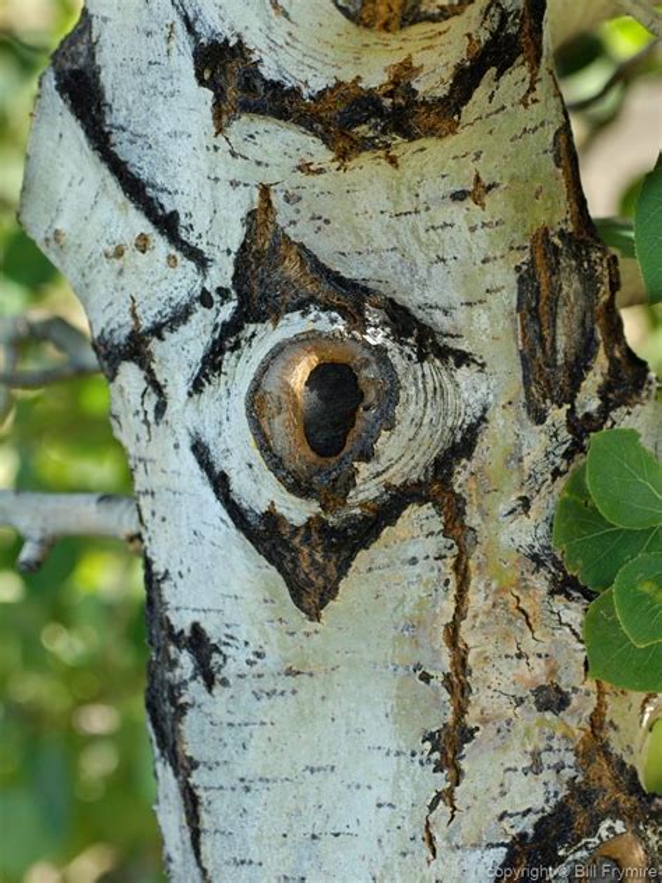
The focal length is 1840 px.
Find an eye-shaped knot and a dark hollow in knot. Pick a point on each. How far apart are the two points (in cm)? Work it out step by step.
Eye-shaped knot: at (321, 411), depth ≈ 81.6 cm
Dark hollow in knot: at (330, 407), depth ≈ 81.7 cm
Difference across the image ≈ 0.4 cm
Depth difference = 81.7 − 81.6 = 0.1 cm
Straight-line distance = √(difference across the image² + depth difference²) = √(0.4² + 0.1²) = 0.4 cm
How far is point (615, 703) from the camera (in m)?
0.866
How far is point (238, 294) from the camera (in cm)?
84.2
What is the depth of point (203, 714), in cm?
88.6
